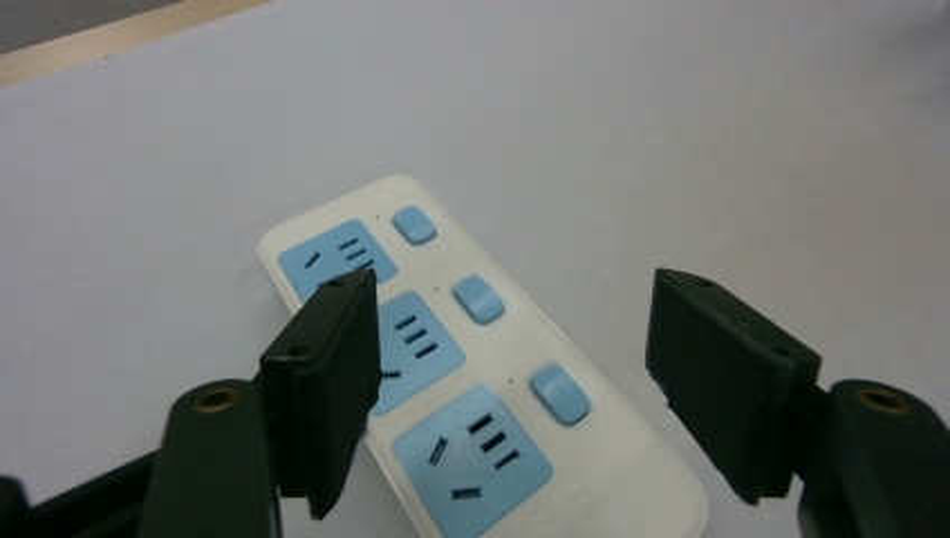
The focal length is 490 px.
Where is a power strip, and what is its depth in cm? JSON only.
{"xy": [518, 453], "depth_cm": 13.7}
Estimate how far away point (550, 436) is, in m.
0.141
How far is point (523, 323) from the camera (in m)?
0.163
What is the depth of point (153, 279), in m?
0.207
